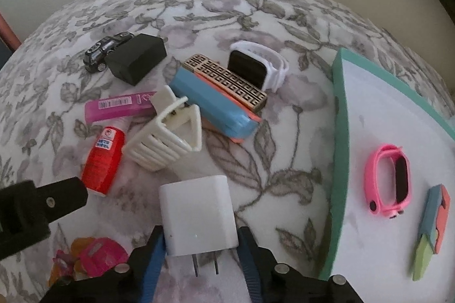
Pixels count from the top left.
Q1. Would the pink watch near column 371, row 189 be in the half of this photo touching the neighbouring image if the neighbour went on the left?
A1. No

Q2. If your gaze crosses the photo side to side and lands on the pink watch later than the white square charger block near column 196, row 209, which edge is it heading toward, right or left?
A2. Right

